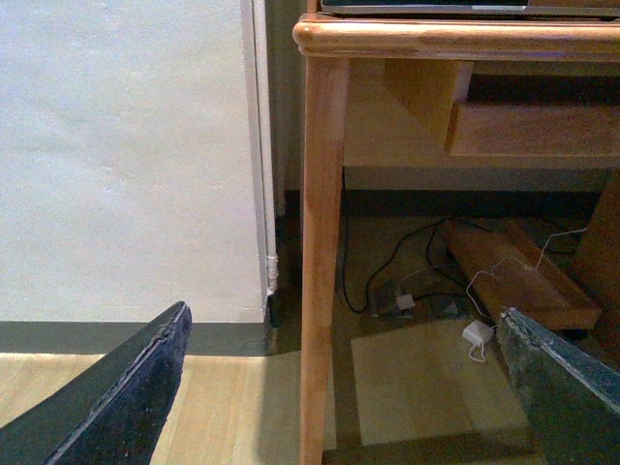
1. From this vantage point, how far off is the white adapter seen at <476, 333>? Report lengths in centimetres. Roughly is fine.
I'd estimate 101 centimetres.
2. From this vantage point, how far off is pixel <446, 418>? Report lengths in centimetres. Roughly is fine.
I'd estimate 83 centimetres.
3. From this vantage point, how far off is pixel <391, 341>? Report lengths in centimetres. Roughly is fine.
I'd estimate 102 centimetres.
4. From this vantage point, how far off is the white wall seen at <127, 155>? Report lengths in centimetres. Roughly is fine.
I'd estimate 69 centimetres.
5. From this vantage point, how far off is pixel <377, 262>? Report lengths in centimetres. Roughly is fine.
I'd estimate 134 centimetres.
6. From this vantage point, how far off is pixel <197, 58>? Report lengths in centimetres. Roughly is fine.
I'd estimate 61 centimetres.
